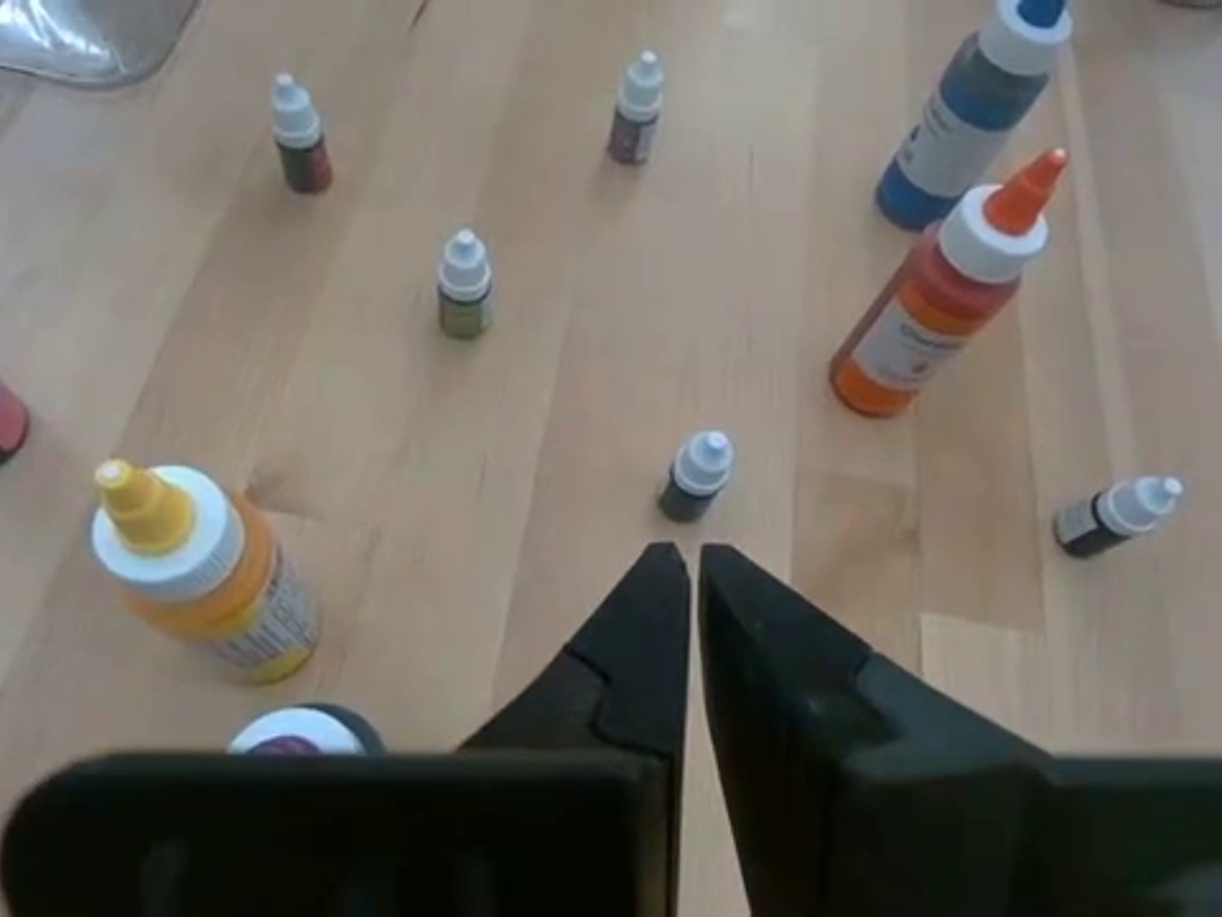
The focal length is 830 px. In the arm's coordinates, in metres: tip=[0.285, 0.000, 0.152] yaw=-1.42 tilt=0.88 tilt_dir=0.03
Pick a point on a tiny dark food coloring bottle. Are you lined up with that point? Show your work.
Tiny dark food coloring bottle: pixel (1121, 513)
Where the gripper would land if lowered vertically: (554, 776)
Gap right in the image ≈ 0.188 m
Gap up in the image ≈ 0.085 m
Image right, in the arm's axes = (cos(yaw), sin(yaw)) = (cos(-1.42), sin(-1.42)) = (0.150, -0.989)
Image up, in the arm's axes = (-sin(yaw), cos(yaw)) = (0.989, 0.150)
Move = gap right · image right + gap up · image up = 0.188 · (0.150, -0.989) + 0.085 · (0.989, 0.150) = (0.112, -0.173) m
Goal = tip + move = (0.285, 0.000) + (0.112, -0.173) = (0.397, -0.173) m
Length of the move = √(0.112² + (-0.173)²) = 0.206 m
Lined up (within 0.02 m)? 0.206 ≥ 0.02, so no
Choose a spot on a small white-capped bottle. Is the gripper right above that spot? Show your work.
Small white-capped bottle: pixel (635, 123)
Where the gripper would land if lowered vertically: (554, 776)
Gap right in the image ≈ 0.022 m
Gap up in the image ≈ 0.252 m
Image right, in the arm's axes = (cos(yaw), sin(yaw)) = (cos(-1.42), sin(-1.42)) = (0.150, -0.989)
Image up, in the arm's axes = (-sin(yaw), cos(yaw)) = (0.989, 0.150)
Move = gap right · image right + gap up · image up = 0.022 · (0.150, -0.989) + 0.252 · (0.989, 0.150) = (0.253, 0.016) m
Goal = tip + move = (0.285, 0.000) + (0.253, 0.016) = (0.538, 0.016) m
Length of the move = √(0.253² + 0.016²) = 0.254 m
Lined up (within 0.02 m)? 0.254 ≥ 0.02, so no
